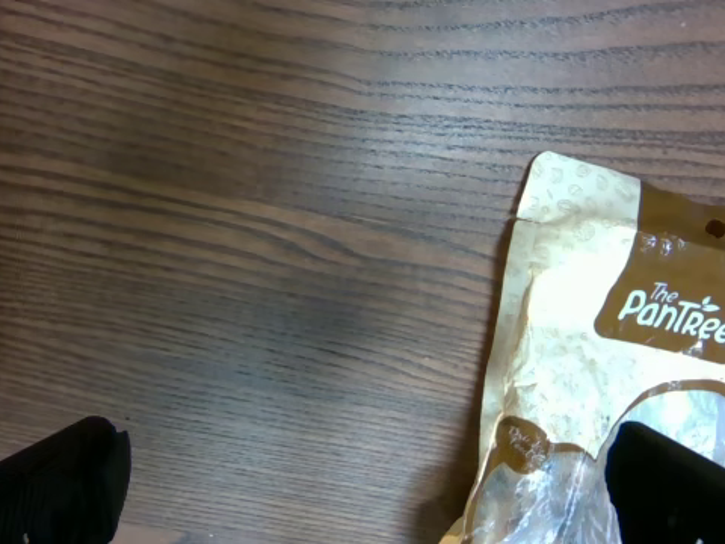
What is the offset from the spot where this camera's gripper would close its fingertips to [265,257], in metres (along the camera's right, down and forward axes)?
(-0.036, -0.040, 0.099)

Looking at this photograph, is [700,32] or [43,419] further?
[43,419]

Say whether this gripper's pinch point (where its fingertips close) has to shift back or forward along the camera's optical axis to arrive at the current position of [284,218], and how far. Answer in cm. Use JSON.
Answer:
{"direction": "forward", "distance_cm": 9.5}

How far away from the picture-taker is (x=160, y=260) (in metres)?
0.192

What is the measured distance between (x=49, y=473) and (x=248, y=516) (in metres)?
0.176

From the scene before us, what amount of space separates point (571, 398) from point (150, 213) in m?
0.180

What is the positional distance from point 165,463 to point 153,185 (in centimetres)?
12.4

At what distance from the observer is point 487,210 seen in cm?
19.4

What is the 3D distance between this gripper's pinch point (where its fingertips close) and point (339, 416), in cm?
12.5

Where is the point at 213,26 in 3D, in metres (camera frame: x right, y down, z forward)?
(-0.052, -0.086, 0.170)

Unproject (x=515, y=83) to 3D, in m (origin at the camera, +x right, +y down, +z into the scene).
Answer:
(0.057, -0.069, 0.182)

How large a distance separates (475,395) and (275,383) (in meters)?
0.087

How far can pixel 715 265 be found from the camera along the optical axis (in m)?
0.190

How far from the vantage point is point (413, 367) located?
8.33 inches

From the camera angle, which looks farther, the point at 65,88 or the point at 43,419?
the point at 43,419

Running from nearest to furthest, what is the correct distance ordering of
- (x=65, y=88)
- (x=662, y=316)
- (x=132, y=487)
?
(x=65, y=88)
(x=662, y=316)
(x=132, y=487)

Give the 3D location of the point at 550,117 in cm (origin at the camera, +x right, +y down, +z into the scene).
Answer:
(7.1, -5.8, 18.6)

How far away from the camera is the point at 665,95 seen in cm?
18.6

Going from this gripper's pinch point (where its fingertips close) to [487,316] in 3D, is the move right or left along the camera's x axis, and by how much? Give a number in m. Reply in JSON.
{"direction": "right", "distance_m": 0.055}

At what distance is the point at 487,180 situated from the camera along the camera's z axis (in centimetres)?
19.1

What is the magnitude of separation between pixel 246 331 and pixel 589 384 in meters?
0.141

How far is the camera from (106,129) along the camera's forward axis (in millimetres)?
177

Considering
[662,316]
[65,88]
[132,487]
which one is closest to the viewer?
[65,88]

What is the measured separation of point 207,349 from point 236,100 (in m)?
0.100

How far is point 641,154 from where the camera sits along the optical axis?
7.54 inches

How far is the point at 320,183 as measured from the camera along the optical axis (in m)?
0.187
